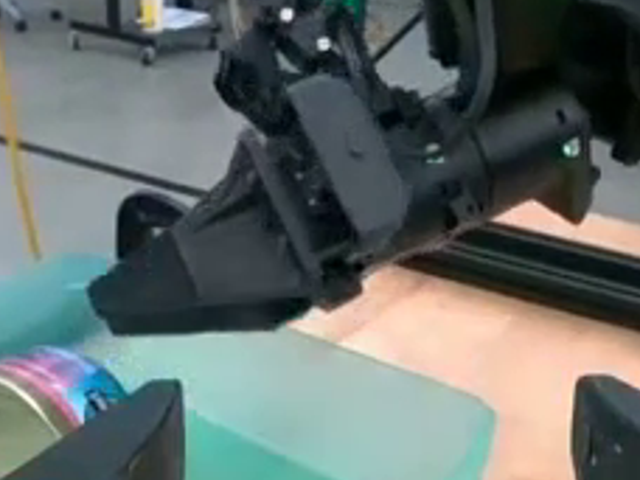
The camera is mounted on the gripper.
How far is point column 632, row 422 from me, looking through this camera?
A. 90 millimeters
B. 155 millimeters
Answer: A.
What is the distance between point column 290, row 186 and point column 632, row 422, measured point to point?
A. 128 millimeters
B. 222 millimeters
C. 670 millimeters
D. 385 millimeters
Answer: B.
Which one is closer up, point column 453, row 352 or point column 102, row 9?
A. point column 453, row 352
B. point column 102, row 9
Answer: A.
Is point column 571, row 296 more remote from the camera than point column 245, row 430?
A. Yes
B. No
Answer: A.
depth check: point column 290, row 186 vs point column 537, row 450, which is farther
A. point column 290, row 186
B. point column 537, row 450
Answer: B.
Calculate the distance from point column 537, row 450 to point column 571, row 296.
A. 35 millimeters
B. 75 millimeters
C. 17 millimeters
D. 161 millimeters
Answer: D.
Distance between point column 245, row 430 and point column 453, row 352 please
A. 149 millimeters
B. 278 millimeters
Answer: A.
